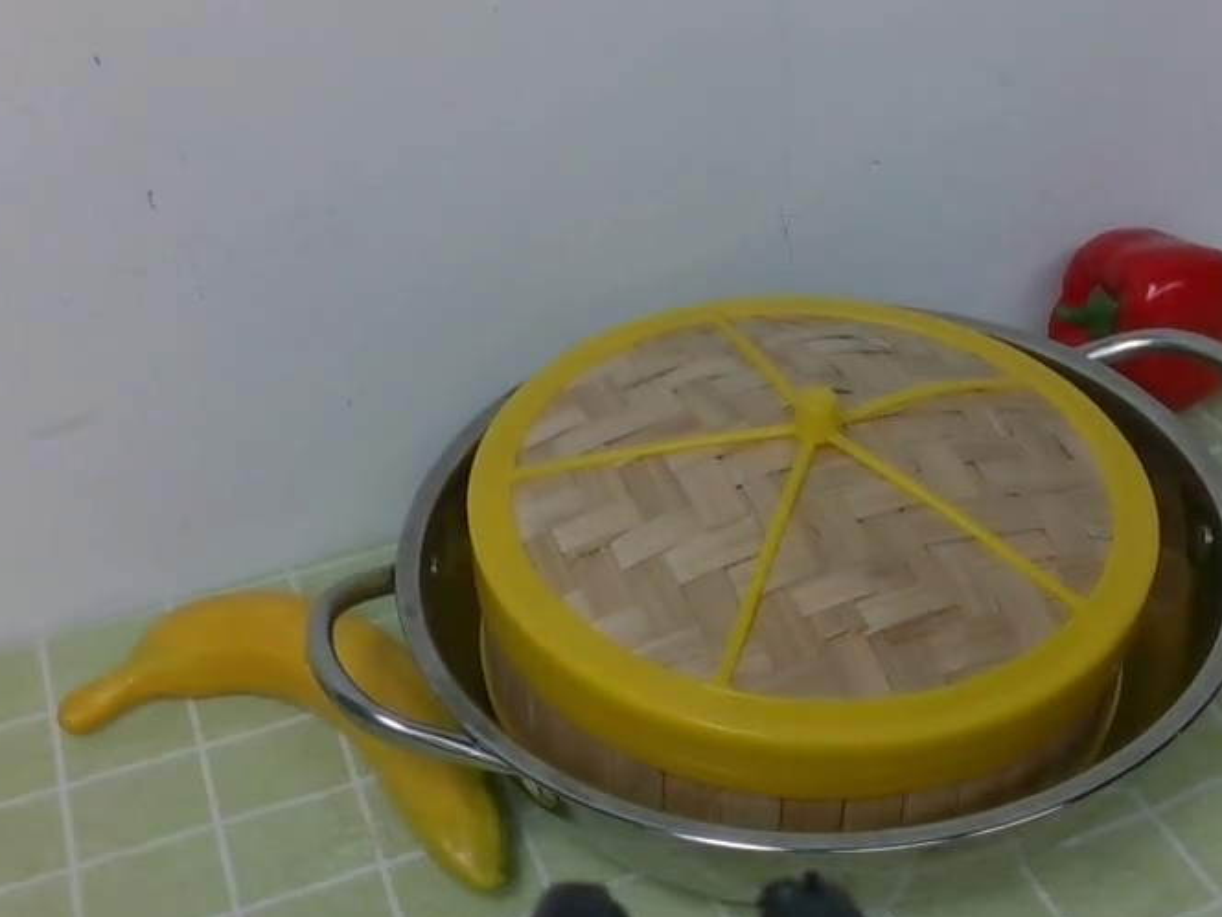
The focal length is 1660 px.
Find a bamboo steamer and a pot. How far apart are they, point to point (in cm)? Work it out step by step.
Bamboo steamer: at (816, 533), depth ≈ 49.6 cm
Pot: at (716, 860), depth ≈ 47.2 cm
Difference across the image ≈ 9.9 cm
Depth difference = 49.6 − 47.2 = 2.4 cm
Straight-line distance = √(difference across the image² + depth difference²) = √(9.9² + 2.4²) = 10.2 cm
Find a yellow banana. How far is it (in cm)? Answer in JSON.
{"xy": [218, 649], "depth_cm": 59.0}
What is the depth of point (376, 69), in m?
0.549
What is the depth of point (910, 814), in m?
0.475
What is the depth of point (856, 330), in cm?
58.4
